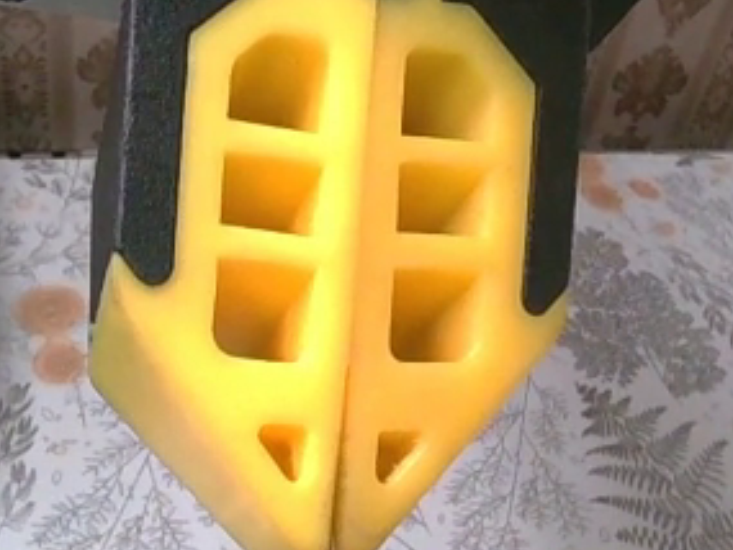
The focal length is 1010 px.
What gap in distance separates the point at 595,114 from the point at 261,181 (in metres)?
0.778

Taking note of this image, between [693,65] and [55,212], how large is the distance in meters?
0.530

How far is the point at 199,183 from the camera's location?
0.102m

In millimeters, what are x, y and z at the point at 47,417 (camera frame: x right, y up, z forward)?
(-163, -72, 509)

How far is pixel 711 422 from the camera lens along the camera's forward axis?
0.586 metres

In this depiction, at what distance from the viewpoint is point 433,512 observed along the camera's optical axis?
0.508 metres

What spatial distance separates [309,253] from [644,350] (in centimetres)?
54.7

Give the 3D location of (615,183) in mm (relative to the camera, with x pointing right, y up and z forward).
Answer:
(185, 68, 750)

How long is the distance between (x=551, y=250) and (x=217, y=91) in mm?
42

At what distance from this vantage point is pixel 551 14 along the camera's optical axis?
11.7cm

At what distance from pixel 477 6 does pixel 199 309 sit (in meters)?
0.046

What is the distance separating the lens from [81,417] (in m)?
0.514

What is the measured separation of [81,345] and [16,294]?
0.179ft

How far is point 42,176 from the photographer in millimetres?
647

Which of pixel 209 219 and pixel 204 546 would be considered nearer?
pixel 209 219

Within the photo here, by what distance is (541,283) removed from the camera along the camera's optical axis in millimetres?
114

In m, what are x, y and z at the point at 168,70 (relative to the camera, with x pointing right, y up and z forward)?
(-0.020, 0.021, 0.102)

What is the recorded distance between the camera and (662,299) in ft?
2.165

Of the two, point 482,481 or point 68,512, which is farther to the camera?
point 482,481

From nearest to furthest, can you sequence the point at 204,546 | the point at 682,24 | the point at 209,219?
the point at 209,219 → the point at 204,546 → the point at 682,24

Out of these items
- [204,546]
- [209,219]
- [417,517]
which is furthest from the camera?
[417,517]

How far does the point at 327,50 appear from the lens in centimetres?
10.8

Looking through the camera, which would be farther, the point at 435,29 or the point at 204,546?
the point at 204,546
